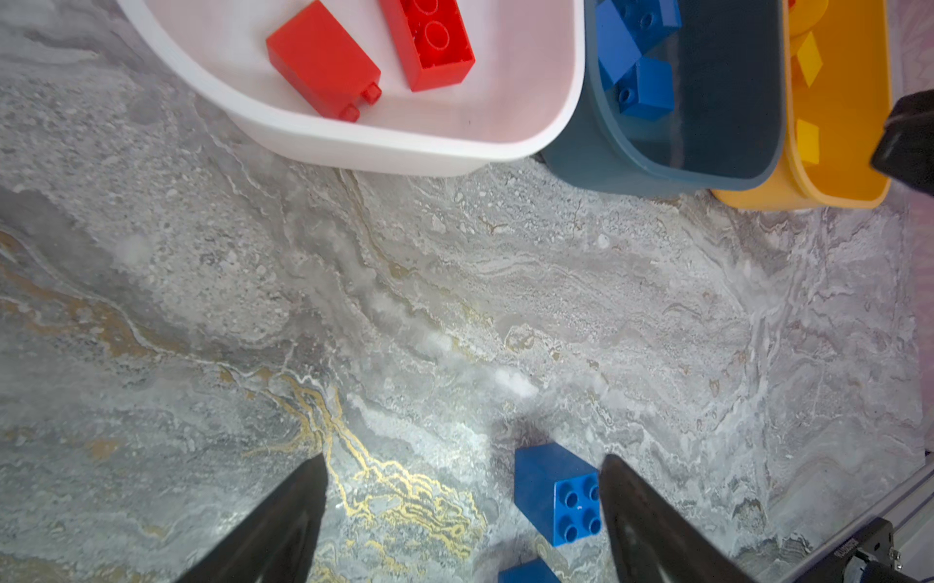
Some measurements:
Getting the fingertips onto the yellow tub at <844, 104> requires moving 0.35 m right, 0.09 m up and 0.27 m forward.
The arm's lateral step to align the jaws with the blue lego at <556, 499> is 0.05 m right.
Lining my fingers up with the blue brick at <618, 51> takes a sideways move of 0.10 m right.
In the gripper's forward direction, the gap from the tips to the blue lego at <556, 499> measures 0.04 m.
The approach-axis offset between the TCP and the blue brick at <618, 51> is 0.17 m.
To bring the jaws onto the blue brick at <618, 51> vertically in the wrist view, the gripper should travel 0.12 m up.
